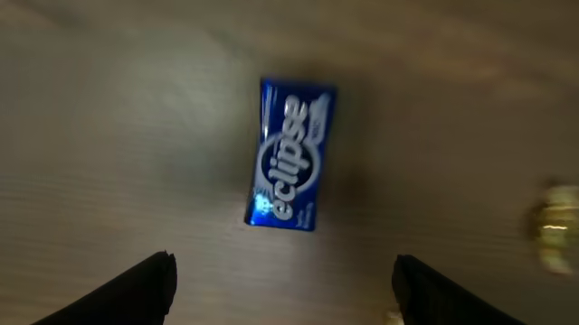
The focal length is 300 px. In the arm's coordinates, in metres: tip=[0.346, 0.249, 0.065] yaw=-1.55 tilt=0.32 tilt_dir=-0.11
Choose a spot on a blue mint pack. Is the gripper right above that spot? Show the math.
Blue mint pack: at (291, 154)
Where the gripper would land: (285, 206)
Gap right in the image ≈ 0.003 m
Gap up in the image ≈ 0.027 m
Image right, in the arm's axes = (cos(yaw), sin(yaw)) = (cos(-1.55), sin(-1.55)) = (0.021, -1.000)
Image up, in the arm's axes = (-sin(yaw), cos(yaw)) = (1.000, 0.021)
Move = gap right × image right + gap up × image up = 0.003 × (0.021, -1.000) + 0.027 × (1.000, 0.021) = (0.027, -0.002) m
New position = tip + move = (0.346, 0.249) + (0.027, -0.002) = (0.373, 0.247) m
Length of the move = √(0.027² + (-0.002)²) = 0.027 m
Lined up (within 0.02 m)? 0.027 ≥ 0.02, so no
